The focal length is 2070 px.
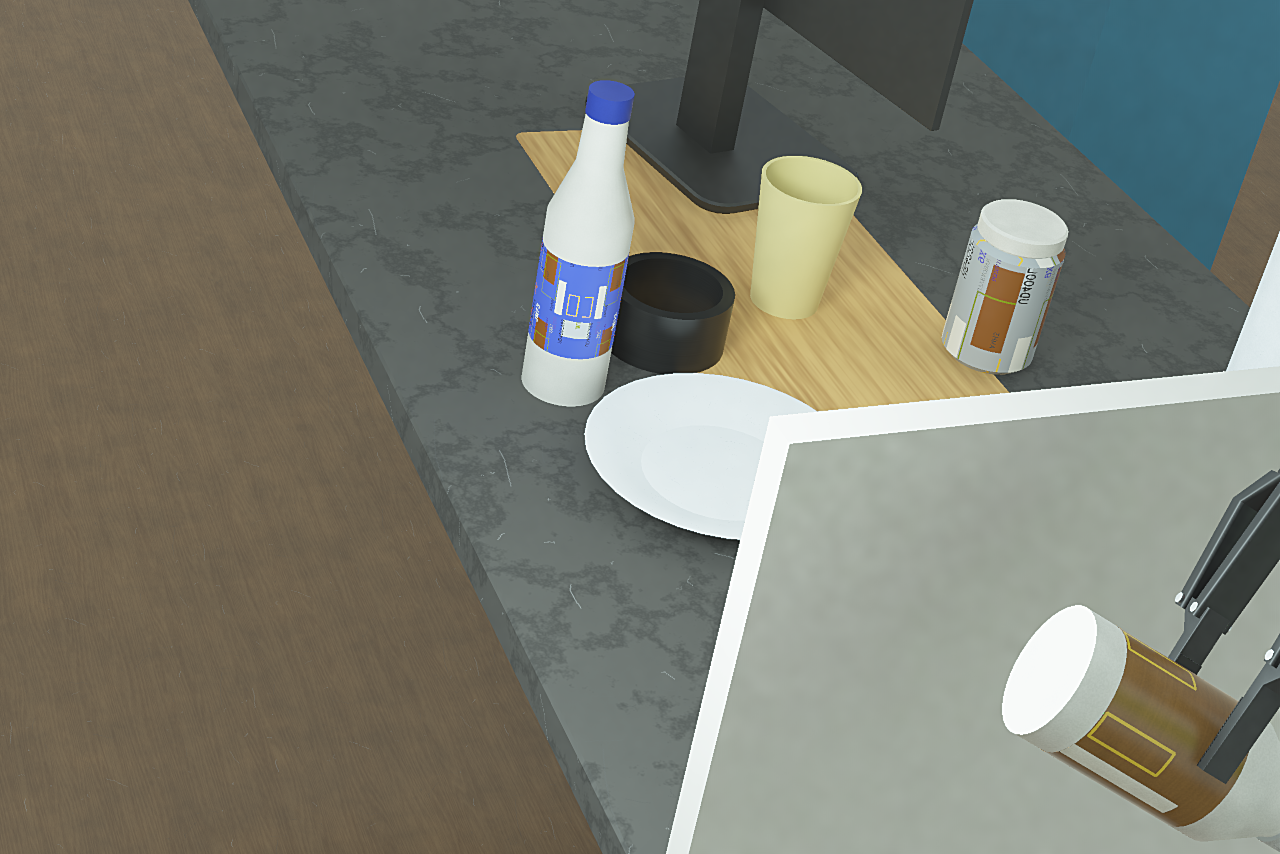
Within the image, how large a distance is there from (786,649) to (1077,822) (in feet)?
0.883

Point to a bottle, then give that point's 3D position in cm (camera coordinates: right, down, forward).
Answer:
(583, 260), at (-3.8, -11.2, 139.2)

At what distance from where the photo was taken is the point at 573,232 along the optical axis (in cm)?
138.2

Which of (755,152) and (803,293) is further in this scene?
(755,152)

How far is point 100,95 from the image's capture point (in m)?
3.372

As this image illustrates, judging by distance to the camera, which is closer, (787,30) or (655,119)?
(655,119)

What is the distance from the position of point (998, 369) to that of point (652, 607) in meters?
0.419

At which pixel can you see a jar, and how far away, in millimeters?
(1005, 286), 1537 millimeters

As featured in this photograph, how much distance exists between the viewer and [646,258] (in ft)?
5.087

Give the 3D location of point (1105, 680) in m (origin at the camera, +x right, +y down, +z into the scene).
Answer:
(0.178, 0.097, 0.792)

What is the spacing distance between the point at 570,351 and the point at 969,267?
1.071 ft

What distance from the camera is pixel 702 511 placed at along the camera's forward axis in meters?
1.376

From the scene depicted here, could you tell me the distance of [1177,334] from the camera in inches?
66.33

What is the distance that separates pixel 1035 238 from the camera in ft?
4.996

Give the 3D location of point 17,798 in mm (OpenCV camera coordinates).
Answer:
(-635, 379, 2114)

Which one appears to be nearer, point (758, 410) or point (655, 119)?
point (758, 410)

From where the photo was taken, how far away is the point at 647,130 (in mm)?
1811

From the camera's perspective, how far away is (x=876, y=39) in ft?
5.316

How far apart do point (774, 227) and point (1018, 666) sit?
0.765 m
